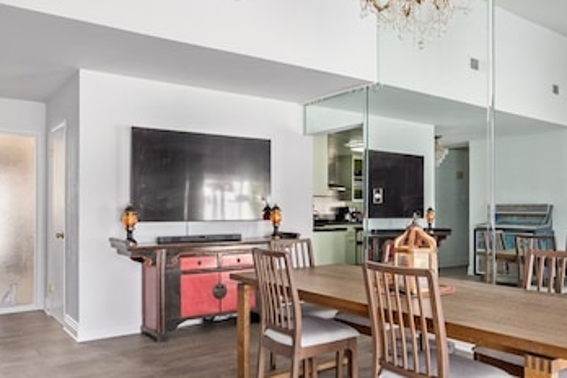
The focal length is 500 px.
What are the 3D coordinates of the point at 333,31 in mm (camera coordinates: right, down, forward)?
(455, -1444, 4672)

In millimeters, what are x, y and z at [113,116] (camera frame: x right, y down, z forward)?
(-1632, -687, 4811)

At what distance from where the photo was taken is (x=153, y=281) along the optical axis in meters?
4.67

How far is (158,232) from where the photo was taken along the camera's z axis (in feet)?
16.7

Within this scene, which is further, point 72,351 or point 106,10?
point 72,351

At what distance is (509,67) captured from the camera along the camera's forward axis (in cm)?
435

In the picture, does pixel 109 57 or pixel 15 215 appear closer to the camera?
pixel 109 57

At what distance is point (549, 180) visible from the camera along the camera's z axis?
4069 mm

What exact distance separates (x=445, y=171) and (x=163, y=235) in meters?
2.91

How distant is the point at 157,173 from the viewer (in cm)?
496

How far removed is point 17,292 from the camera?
5.76 meters

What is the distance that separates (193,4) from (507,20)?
2.65 m

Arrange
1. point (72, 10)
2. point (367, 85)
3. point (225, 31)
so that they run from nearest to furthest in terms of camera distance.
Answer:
point (72, 10), point (225, 31), point (367, 85)

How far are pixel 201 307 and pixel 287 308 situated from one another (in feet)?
6.91

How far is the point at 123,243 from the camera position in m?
4.61

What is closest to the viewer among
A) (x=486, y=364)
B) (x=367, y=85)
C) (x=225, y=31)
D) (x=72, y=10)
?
(x=486, y=364)

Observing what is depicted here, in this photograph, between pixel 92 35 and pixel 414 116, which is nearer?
pixel 92 35

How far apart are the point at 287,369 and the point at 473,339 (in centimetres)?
197

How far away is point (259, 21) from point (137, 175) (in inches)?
73.3

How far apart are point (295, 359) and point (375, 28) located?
351cm

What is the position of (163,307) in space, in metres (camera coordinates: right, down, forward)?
(-1.09, 1.08, 4.50)

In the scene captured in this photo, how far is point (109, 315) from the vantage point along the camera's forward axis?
472 cm

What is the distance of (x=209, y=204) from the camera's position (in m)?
5.31
